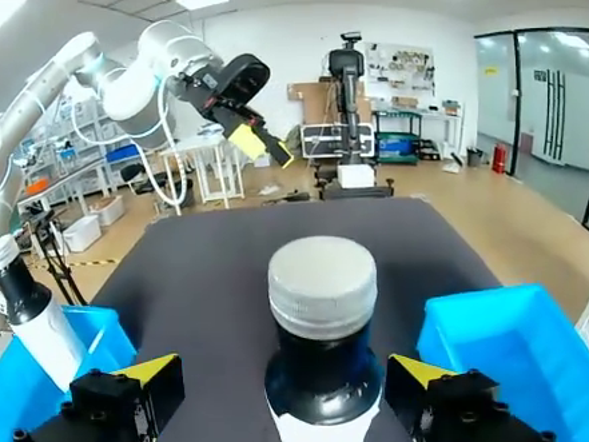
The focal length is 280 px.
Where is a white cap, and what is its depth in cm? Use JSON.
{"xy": [322, 277], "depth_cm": 9.6}
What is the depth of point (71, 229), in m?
2.210
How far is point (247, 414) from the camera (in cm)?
24.2
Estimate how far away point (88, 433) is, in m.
0.045
